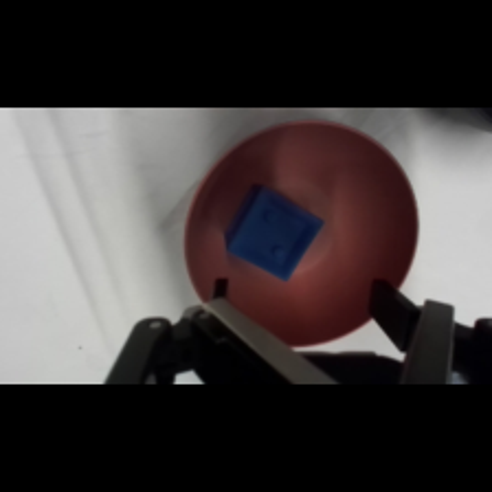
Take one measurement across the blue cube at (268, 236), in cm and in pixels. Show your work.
Real size ≈ 5.8 cm
Opposite edges: (253, 262), (291, 200)
Apparent size = √((291 - 253)² + (262 - 200)²) = 73 px
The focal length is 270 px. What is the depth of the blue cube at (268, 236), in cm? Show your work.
Distance = focal length × real size / apparent size = 270 × 5.8 / 73 = 21.5 cm
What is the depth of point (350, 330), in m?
0.227
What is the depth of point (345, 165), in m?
0.216
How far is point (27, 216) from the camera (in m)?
0.239
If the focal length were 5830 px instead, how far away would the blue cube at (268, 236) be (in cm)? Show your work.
Distance = focal length × real size / apparent size = 5830 × 5.8 / 73 = 463.2 cm
